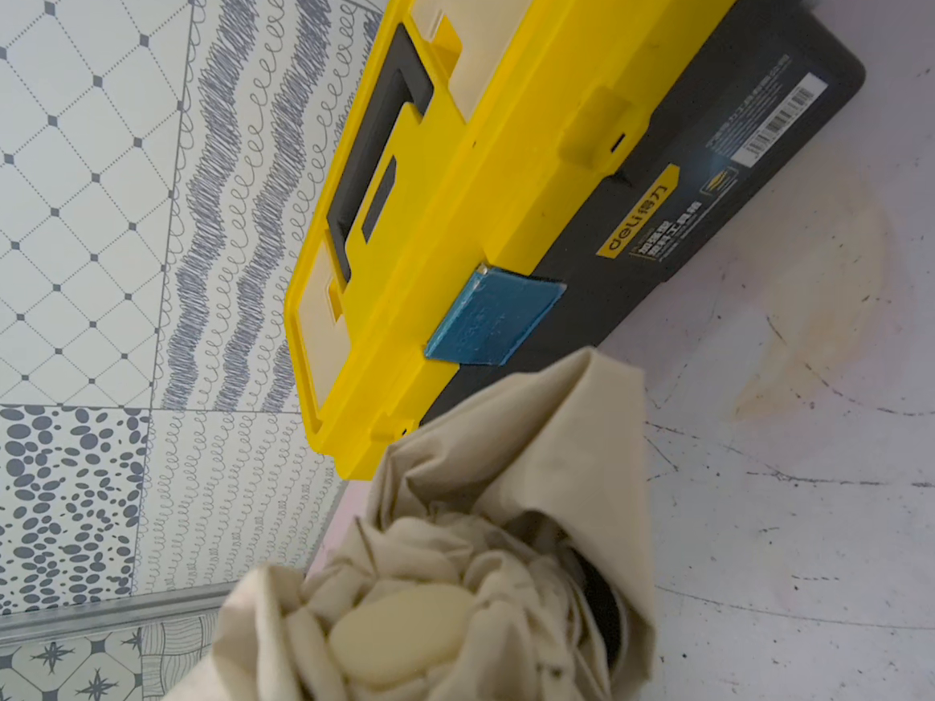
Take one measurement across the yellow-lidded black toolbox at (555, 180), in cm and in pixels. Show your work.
Real span: about 21.7 cm
Endpoints: (386, 8), (657, 285)
Apparent span = sqrt((657 - 386)^2 + (285 - 8)^2) = 388 px
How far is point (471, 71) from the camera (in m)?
0.237
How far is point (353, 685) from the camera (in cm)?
7.0
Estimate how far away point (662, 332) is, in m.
0.353
